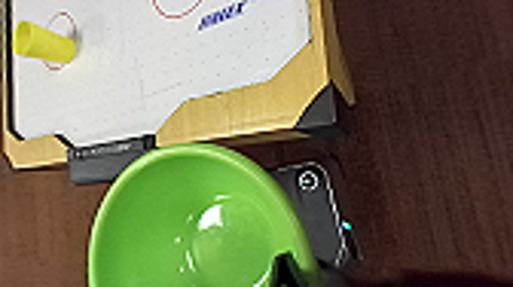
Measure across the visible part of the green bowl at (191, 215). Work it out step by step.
Actual size ~ 11.3 cm
Endpoints: (96, 215), (294, 215)
Apparent size = 294 - 96 = 198 px
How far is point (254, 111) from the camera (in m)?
0.361
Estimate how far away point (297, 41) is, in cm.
34.8
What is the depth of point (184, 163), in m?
0.165
